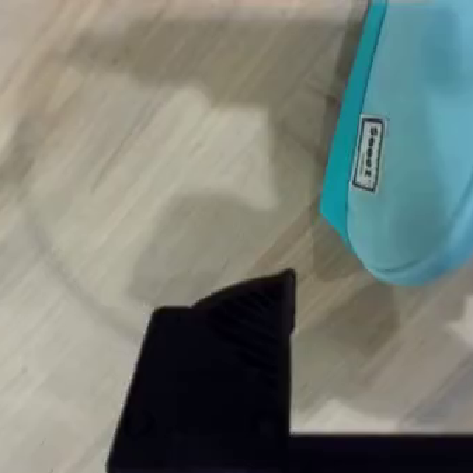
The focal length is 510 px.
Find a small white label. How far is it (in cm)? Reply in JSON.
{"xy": [374, 125], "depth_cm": 23.2}
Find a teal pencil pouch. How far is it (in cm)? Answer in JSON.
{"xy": [470, 72], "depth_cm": 19.1}
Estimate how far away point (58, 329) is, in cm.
28.7
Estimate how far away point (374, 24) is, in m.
0.251
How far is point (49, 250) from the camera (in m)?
0.275
